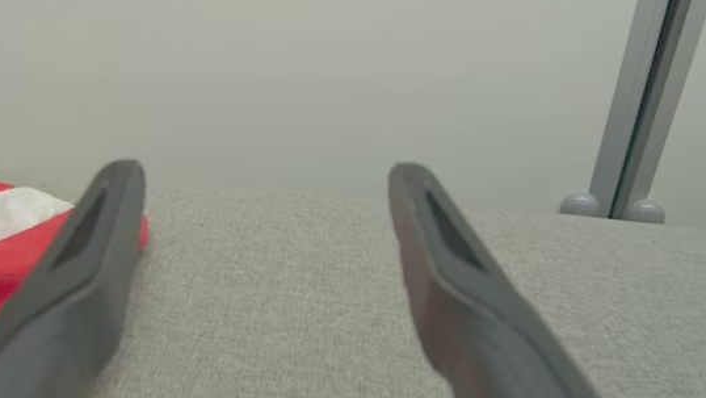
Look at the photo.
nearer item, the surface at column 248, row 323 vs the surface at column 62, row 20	the surface at column 248, row 323
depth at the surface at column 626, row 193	77 cm
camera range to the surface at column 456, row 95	71 cm
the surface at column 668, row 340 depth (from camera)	34 cm
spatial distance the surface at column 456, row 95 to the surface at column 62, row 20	45 cm
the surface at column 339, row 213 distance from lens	44 cm
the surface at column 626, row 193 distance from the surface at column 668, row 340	46 cm
